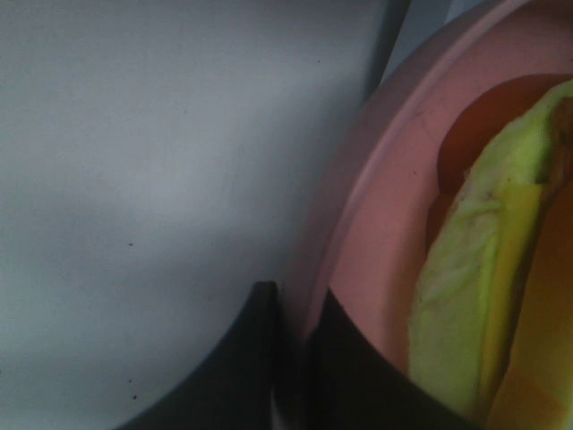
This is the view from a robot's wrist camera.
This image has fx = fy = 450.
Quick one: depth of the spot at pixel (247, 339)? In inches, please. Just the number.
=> 3.4
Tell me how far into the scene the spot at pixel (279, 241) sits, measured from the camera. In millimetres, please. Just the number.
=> 235
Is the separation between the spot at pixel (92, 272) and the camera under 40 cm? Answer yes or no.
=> Yes.
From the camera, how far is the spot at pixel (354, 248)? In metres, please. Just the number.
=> 0.117
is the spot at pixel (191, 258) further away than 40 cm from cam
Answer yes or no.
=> No.
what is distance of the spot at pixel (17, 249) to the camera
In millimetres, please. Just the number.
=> 177
